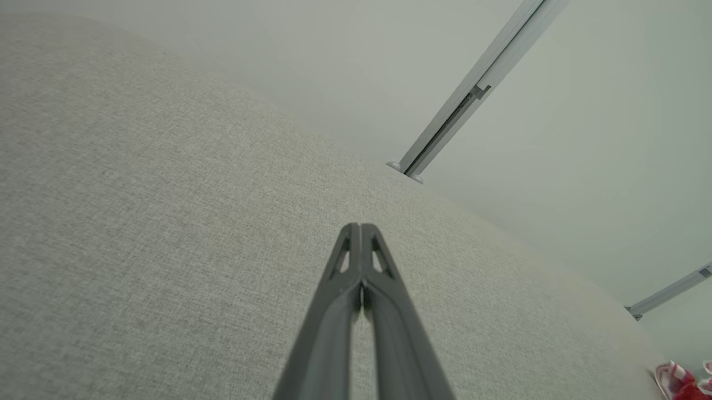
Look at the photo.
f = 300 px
<question>farther from camera: the surface at 40,252 or the surface at 541,260?</question>
<answer>The surface at 541,260</answer>
<question>Given the surface at 630,74 and the surface at 586,172, return the one closer to the camera.</question>
<answer>The surface at 630,74</answer>
<question>If I'm looking through this camera, how far away is the surface at 83,231? Roughly is fine. Don't use digits.</question>
<answer>Six inches</answer>
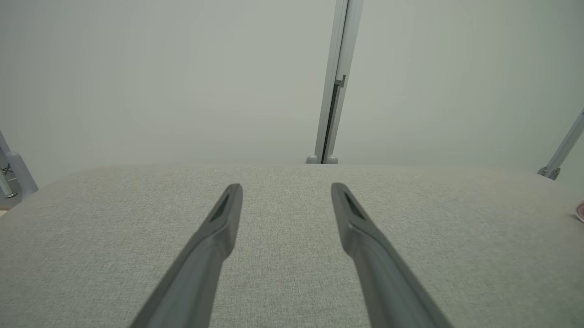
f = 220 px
<question>farther from camera: the surface at 120,255 or the surface at 372,124?</question>
<answer>The surface at 372,124</answer>
<question>Given the surface at 468,171 and the surface at 480,216, return the one closer to the camera.</question>
<answer>The surface at 480,216</answer>
<question>If I'm looking through this camera, how far away is the surface at 491,159? Roughly is fine. Don't use digits.</question>
<answer>Thirty-four inches</answer>
